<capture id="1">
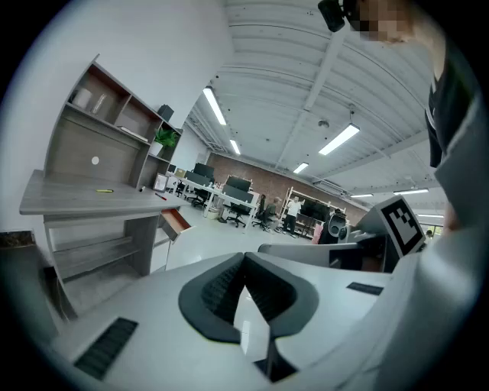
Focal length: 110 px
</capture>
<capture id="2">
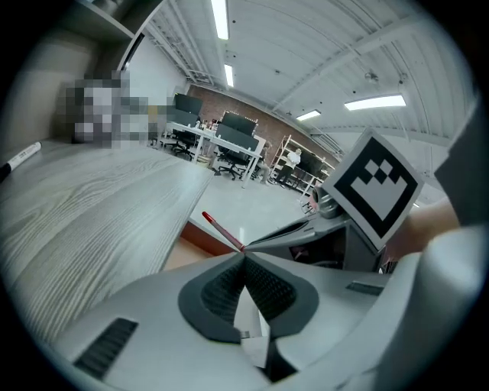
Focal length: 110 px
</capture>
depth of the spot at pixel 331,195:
0.07 metres
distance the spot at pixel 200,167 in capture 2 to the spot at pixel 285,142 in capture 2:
4.79 metres
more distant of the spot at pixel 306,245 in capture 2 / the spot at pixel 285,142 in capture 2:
the spot at pixel 285,142 in capture 2
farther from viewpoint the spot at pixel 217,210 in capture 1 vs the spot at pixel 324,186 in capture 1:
the spot at pixel 324,186 in capture 1
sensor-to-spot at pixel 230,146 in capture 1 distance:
4.56 metres
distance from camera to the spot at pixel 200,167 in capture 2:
0.27 metres
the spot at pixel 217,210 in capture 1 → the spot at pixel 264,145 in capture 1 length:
2.77 metres
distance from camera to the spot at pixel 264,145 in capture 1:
3.94 metres
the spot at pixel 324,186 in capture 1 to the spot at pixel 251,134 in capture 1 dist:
3.77 metres
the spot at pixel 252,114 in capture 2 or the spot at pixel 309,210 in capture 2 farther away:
the spot at pixel 252,114 in capture 2
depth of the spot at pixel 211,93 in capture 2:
3.54 metres
